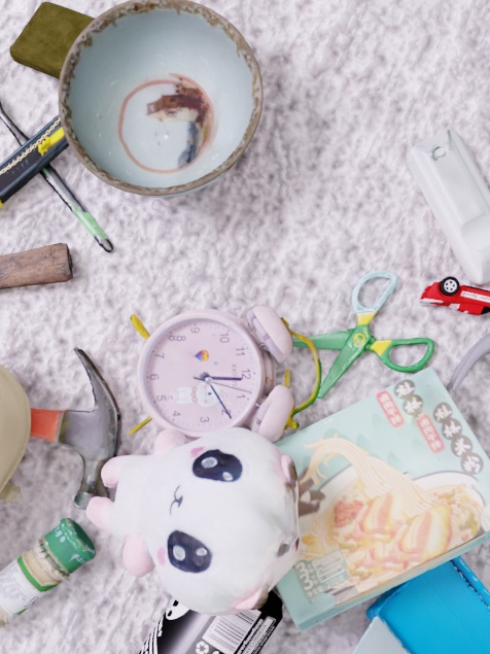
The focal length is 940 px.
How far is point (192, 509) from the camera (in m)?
0.661
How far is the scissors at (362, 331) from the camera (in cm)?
80.3
